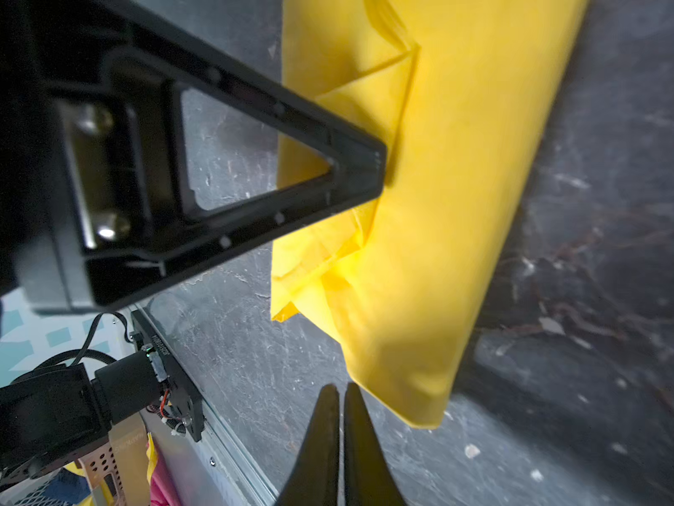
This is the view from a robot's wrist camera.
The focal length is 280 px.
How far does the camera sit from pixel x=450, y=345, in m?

It's roughly 0.088 meters from the lens.

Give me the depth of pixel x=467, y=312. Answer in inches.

3.3 inches.

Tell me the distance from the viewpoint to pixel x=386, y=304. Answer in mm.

Its depth is about 98 millimeters.

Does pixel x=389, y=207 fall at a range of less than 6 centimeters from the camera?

No.

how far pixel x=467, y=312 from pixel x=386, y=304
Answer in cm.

Around 2.6 centimeters, point to point.

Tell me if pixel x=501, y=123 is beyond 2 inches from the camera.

Yes.

